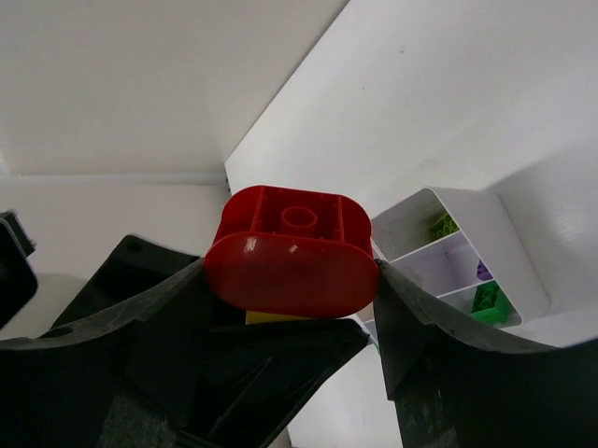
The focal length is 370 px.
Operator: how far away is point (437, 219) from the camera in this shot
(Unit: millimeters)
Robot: About 461 mm
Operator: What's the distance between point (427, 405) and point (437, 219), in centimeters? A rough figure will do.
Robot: About 41 cm
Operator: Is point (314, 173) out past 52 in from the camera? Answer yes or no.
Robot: No
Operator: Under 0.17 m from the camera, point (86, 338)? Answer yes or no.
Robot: Yes
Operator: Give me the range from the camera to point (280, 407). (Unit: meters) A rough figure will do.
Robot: About 0.15 m
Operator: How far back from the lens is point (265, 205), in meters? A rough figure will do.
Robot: About 0.14 m
